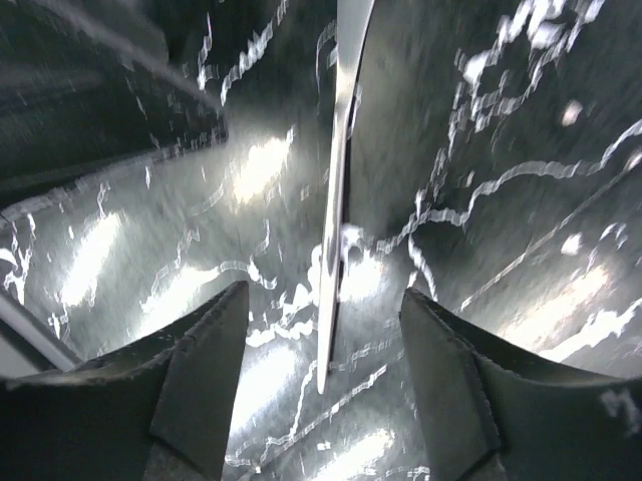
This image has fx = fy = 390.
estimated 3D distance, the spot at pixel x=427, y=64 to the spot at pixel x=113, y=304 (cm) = 21.8
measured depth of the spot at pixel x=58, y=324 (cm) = 26.2
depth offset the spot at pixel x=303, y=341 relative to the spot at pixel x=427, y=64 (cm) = 5.7
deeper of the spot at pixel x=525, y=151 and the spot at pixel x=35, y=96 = spot at pixel x=525, y=151
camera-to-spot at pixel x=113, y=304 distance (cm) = 23.9
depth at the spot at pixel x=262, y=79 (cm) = 16.7
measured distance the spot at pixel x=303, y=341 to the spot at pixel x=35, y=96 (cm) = 15.4
